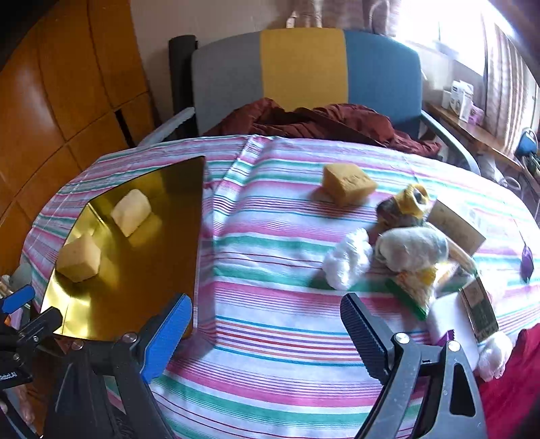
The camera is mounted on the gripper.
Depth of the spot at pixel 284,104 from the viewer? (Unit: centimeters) approx. 79.4 cm
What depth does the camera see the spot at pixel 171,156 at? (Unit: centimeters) approx. 45.0 cm
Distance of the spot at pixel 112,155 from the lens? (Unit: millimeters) approx. 604 mm
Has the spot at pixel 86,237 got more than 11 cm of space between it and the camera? yes
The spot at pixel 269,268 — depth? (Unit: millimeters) approx. 220 mm
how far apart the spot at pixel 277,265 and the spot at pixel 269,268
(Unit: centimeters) approx. 1.0 cm
